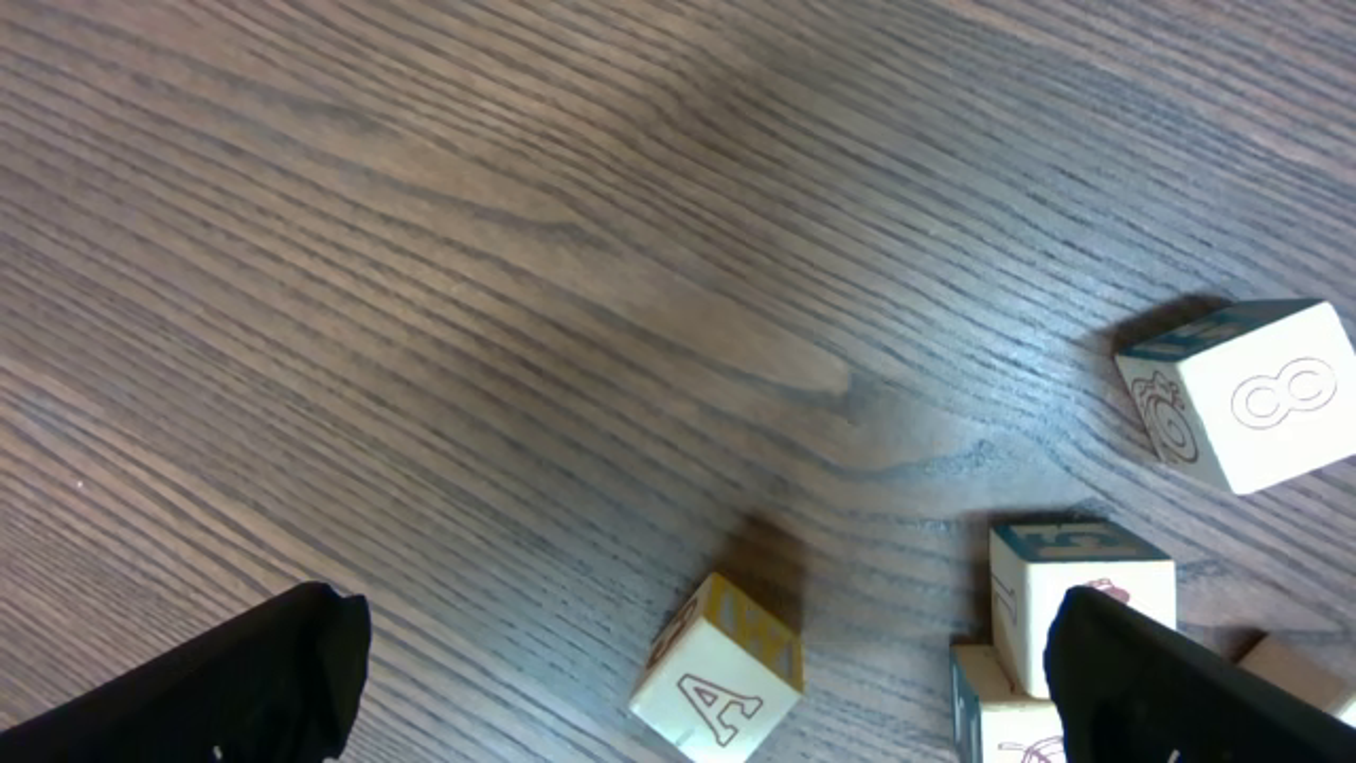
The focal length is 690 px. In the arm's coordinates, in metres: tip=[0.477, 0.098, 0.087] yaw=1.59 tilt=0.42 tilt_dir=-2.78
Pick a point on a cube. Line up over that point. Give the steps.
Cube: pixel (1240, 382)
Where the gripper would land: (727, 488)
Offset right in the image ~ 0.106 m
Offset up in the image ~ 0.033 m
Image right, in the arm's axes = (cos(yaw), sin(yaw)) = (cos(1.59), sin(1.59)) = (-0.019, 1.000)
Image up, in the arm's axes = (-sin(yaw), cos(yaw)) = (-1.000, -0.019)
Move = offset right * image right + offset up * image up = 0.106 * (-0.019, 1.000) + 0.033 * (-1.000, -0.019) = (-0.035, 0.105) m
Goal = tip + move = (0.477, 0.098) + (-0.035, 0.105) = (0.442, 0.203) m
Length of the move = sqrt((-0.035)**2 + 0.105**2) = 0.111 m
Lined up before moving (within 0.02 m)? 0.111 >= 0.02, so no
